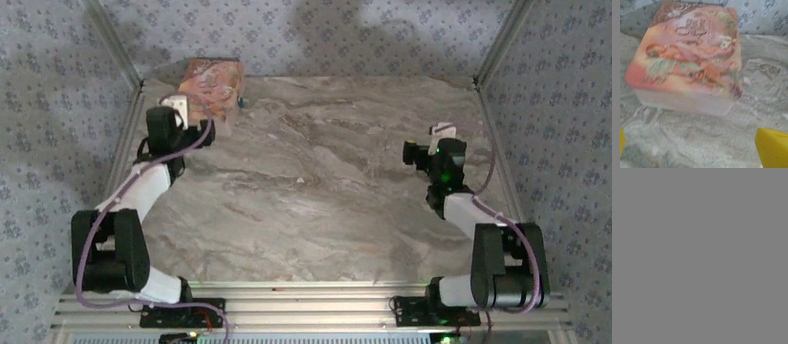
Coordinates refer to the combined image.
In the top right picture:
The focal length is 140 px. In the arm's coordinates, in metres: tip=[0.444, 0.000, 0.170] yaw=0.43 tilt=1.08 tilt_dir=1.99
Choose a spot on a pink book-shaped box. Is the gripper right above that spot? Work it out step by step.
Pink book-shaped box: pixel (689, 63)
Spot straight below the gripper: (687, 164)
Error right in the picture ≈ 0.002 m
Error up in the picture ≈ 0.131 m
Picture right, in the arm's axes = (cos(yaw), sin(yaw)) = (cos(0.43), sin(0.43)) = (0.909, 0.417)
Picture up, in the arm's axes = (-sin(yaw), cos(yaw)) = (-0.417, 0.909)
Move = error right × picture right + error up × picture up = 0.002 × (0.909, 0.417) + 0.131 × (-0.417, 0.909) = (-0.053, 0.120) m
New position = tip + move = (0.444, 0.000) + (-0.053, 0.120) = (0.391, 0.120) m
Length of the move = √((-0.053)² + 0.120²) = 0.131 m
Lined up (within 0.02 m)? 0.131 ≥ 0.02, so no
